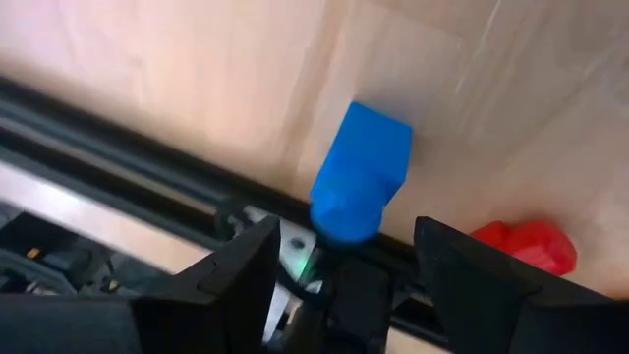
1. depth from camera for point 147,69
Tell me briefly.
I'd say 16.6 centimeters.
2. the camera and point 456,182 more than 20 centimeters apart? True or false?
false
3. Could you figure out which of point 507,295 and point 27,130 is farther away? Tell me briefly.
Point 27,130 is more distant.
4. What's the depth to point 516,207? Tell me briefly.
15.7 centimeters.
